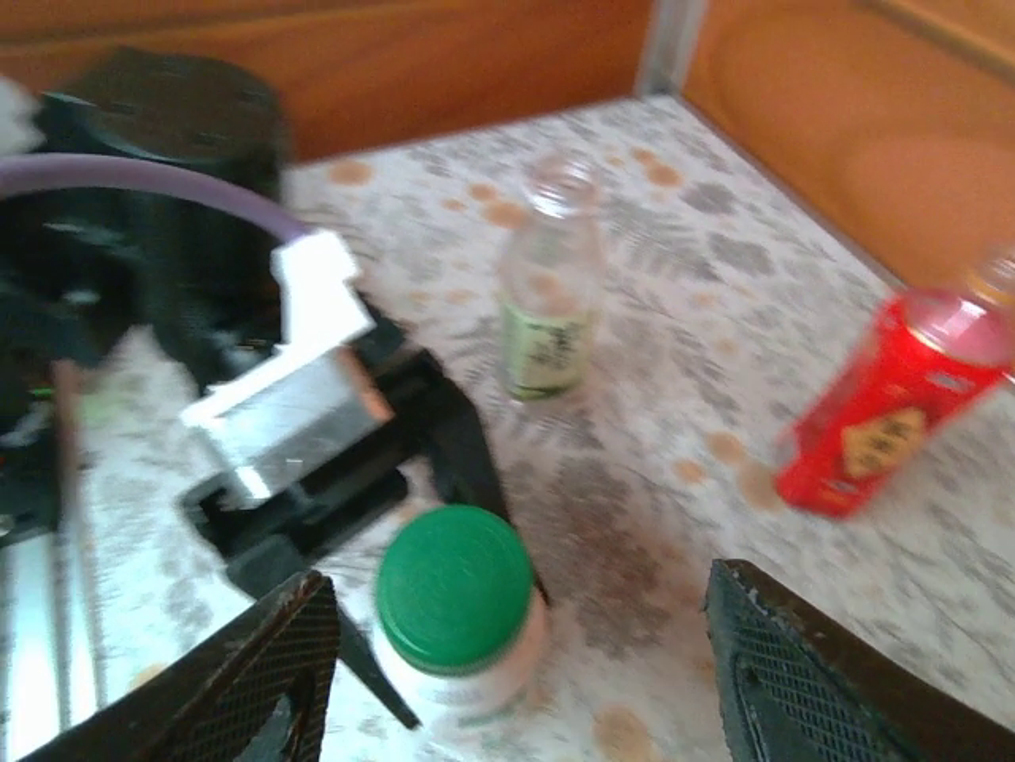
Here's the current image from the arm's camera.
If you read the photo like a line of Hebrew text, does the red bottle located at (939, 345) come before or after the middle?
before
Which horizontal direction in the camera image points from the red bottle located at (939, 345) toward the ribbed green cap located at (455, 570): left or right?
left
